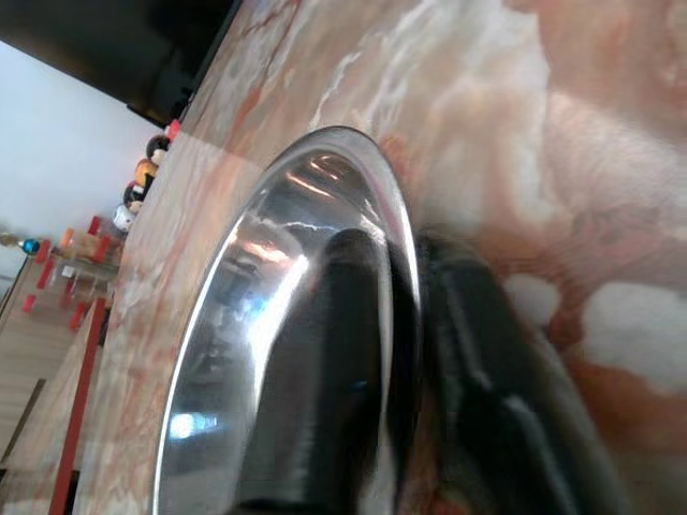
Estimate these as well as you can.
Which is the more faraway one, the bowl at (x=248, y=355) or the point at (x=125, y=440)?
the point at (x=125, y=440)
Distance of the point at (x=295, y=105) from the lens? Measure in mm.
329 millimeters
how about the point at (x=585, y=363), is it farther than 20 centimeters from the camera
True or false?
false
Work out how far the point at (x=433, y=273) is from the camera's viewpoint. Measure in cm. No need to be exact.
8 centimeters
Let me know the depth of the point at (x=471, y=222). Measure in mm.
133 millimeters
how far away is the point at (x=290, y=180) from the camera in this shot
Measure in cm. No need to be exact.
18 centimeters
